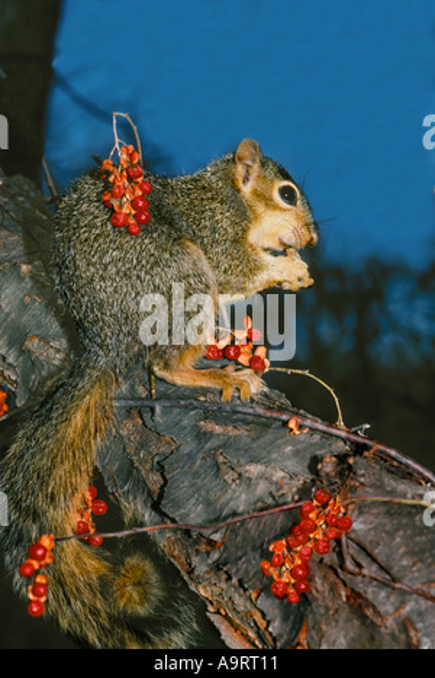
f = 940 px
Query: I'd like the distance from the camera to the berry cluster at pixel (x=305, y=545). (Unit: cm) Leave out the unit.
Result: 52.1
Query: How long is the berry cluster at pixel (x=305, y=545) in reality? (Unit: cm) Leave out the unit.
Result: 6.3
